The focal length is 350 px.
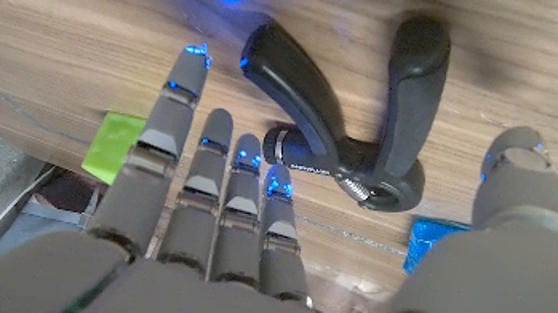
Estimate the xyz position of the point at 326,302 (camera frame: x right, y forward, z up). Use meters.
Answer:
(0.085, 0.607, -0.241)

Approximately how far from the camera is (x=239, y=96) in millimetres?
223

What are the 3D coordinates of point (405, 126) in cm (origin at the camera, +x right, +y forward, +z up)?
(5.2, 15.1, 1.1)

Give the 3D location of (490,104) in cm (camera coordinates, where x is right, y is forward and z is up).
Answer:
(8.9, 15.5, 1.9)

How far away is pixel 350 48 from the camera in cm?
15.5

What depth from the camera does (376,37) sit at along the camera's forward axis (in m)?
0.145

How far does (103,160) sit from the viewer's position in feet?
0.995

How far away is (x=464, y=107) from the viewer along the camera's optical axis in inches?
6.36

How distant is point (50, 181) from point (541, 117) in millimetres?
797

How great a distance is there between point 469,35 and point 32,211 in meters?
0.763

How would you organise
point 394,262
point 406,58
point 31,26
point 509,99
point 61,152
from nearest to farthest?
point 406,58, point 509,99, point 31,26, point 394,262, point 61,152

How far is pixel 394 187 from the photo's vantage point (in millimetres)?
207

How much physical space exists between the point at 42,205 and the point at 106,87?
52.1cm

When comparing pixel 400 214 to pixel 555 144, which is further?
pixel 400 214

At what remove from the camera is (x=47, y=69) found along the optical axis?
29.2 cm

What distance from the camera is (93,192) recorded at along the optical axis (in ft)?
2.359

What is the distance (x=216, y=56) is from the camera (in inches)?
7.65

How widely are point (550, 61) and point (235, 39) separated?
4.94 inches

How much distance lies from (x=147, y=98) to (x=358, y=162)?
0.545 feet

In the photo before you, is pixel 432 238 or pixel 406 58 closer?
pixel 406 58

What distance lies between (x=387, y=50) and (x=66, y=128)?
1.374 feet

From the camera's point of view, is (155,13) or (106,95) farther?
(106,95)

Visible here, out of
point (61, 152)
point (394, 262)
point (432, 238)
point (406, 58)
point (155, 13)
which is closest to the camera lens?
point (406, 58)
